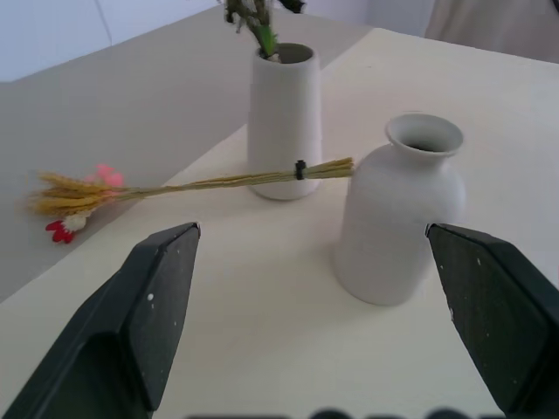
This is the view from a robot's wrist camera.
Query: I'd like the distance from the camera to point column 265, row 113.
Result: 307 millimetres
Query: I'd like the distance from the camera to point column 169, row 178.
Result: 389 millimetres
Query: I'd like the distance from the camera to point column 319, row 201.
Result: 360 millimetres
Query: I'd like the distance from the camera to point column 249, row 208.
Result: 354 millimetres
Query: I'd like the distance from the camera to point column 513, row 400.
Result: 66 millimetres
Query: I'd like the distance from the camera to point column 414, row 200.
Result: 214 millimetres
